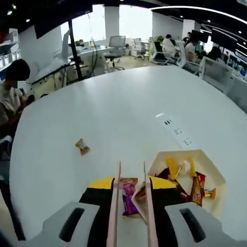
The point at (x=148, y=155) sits 24.6 centimeters from the camera.
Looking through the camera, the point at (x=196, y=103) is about 38.5 centimeters away.
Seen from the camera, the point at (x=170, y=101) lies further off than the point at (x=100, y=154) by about 13.8 centimeters.
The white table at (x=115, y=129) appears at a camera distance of 30.7 centimeters.
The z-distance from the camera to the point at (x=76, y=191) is 18.8 centimeters.
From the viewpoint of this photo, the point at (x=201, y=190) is 15.0 centimeters away.
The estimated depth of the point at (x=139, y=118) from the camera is 33.2 centimeters.
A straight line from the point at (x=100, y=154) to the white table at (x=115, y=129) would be 8.7 centimeters long.
